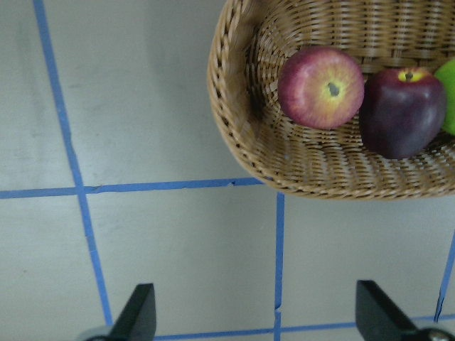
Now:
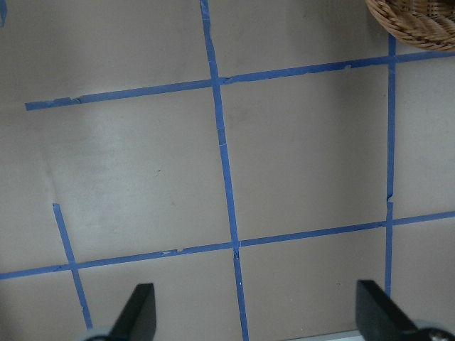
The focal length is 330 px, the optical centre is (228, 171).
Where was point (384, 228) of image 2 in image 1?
[272, 334]
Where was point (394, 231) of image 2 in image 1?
[283, 338]
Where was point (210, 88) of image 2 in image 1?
[75, 196]
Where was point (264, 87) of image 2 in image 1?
[137, 199]
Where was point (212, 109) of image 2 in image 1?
[79, 217]
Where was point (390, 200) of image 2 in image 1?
[278, 310]
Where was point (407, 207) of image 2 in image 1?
[296, 317]
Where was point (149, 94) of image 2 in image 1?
[6, 198]
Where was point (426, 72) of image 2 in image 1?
hidden
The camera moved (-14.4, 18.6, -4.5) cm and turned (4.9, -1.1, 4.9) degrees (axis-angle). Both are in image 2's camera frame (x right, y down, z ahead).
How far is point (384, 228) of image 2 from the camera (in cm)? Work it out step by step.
In image 1: (272, 334)
Lens distortion: small
Corrected for the turn = (272, 334) rotated by (-4.9, 1.1, -4.9) degrees = (296, 366)
Parallax in y = 366 - 228 = 138 px
Pixels from centre = 366 - 171 = 195 px
Depth = (focal length × move down - pixels from centre × move ahead) / parallax = (330 × 18.6 - 195 × (-4.5)) / 138 = (6138 - (-877.5)) / 138 = 7015.5 / 138 = 50.8 cm
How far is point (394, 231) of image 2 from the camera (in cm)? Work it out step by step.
In image 1: (283, 338)
Lens distortion: small
Corrected for the turn = (283, 338) rotated by (-4.9, 1.1, -4.9) degrees = (308, 370)
Parallax in y = 370 - 231 = 139 px
Pixels from centre = 370 - 171 = 199 px
Depth = (focal length × move down - pixels from centre × move ahead) / parallax = (330 × 18.6 - 199 × (-4.5)) / 139 = (6138 - (-895.5)) / 139 = 7033.5 / 139 = 50.6 cm
